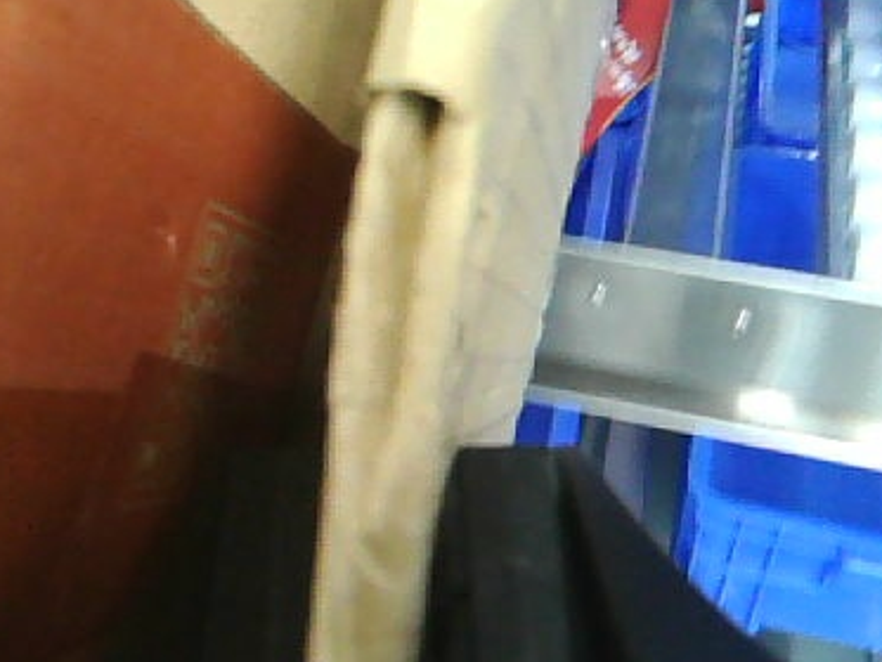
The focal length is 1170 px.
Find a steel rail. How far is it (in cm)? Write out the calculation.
Location: (814, 336)
Endpoints: (835, 462), (864, 290)
Size in pixels = √((864 − 835)² + (462 − 290)²) = 174 px
Actual size ≈ 7.2 cm
Depth = focal length × actual size ÷ size in pixels = 1170 × 7.2 ÷ 174 = 48.4 cm
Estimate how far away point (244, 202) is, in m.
0.137
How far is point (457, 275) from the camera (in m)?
0.085
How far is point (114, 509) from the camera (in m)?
0.119
